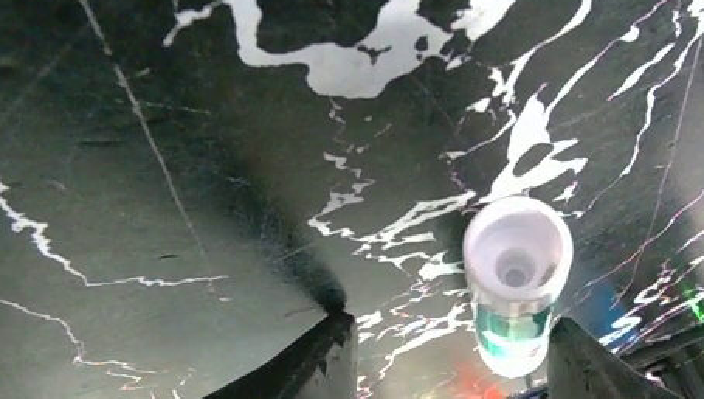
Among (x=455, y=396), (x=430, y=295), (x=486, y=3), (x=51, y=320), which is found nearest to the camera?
(x=486, y=3)

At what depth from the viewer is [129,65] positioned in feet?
0.22

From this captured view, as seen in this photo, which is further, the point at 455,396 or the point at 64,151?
the point at 455,396

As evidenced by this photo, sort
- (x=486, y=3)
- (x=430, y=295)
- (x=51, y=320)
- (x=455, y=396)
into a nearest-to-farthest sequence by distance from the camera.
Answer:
(x=486, y=3) < (x=51, y=320) < (x=430, y=295) < (x=455, y=396)

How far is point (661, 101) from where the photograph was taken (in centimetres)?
10.7

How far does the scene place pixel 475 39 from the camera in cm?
7.8

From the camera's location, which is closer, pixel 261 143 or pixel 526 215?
pixel 261 143

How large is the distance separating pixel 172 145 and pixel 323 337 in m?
0.06

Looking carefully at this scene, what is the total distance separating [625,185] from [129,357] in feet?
0.34

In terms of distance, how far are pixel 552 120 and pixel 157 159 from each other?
57mm

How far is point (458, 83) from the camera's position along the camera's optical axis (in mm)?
85

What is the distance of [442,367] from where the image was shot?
23.5 centimetres

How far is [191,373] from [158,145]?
0.08 meters

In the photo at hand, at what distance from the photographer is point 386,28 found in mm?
73

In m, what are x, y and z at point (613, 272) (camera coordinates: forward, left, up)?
(0.199, -0.081, -0.023)

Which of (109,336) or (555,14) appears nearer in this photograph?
(555,14)

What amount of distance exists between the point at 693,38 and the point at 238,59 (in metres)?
0.07

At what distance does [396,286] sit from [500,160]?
47 millimetres

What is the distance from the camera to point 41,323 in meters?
0.11

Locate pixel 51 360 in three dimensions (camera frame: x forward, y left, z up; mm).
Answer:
(120, 50, -27)

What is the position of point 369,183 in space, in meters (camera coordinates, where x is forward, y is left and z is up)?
(0.101, -0.003, 0.002)

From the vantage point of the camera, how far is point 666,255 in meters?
0.20

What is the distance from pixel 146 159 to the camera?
0.261 ft
